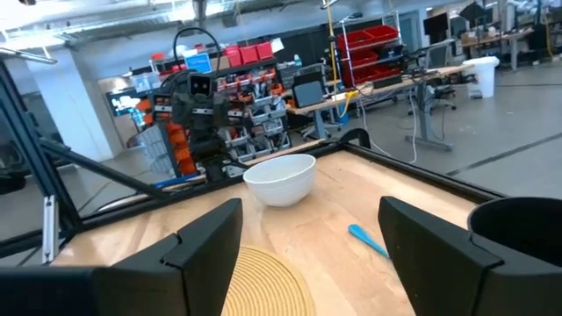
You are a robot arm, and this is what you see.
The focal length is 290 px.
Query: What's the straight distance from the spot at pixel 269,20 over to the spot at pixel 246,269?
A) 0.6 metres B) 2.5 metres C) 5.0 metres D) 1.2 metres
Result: C
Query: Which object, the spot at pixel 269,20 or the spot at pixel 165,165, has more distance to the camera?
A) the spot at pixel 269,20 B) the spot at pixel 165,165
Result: A
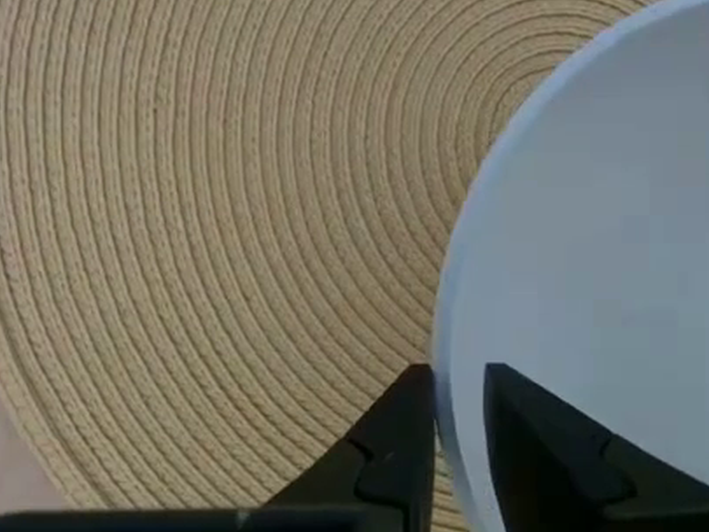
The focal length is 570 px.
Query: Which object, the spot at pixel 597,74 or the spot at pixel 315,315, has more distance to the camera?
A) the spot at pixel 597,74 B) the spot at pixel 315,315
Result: B
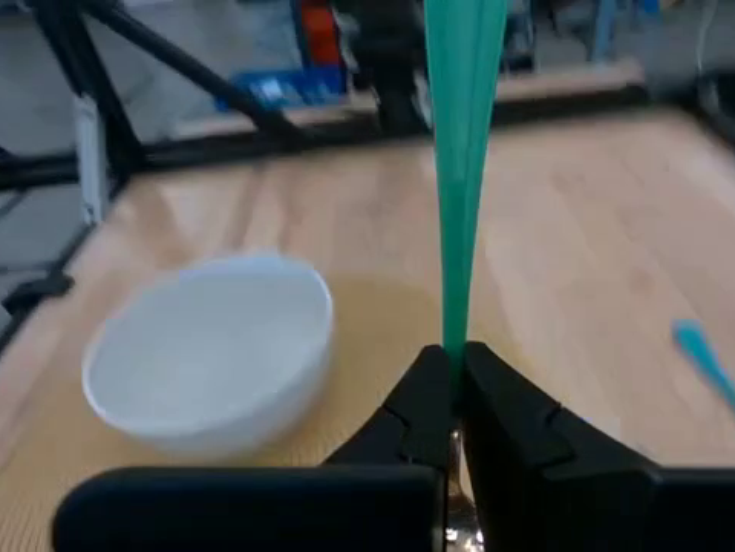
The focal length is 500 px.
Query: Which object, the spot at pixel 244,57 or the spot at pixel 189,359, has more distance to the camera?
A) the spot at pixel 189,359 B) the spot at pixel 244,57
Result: B
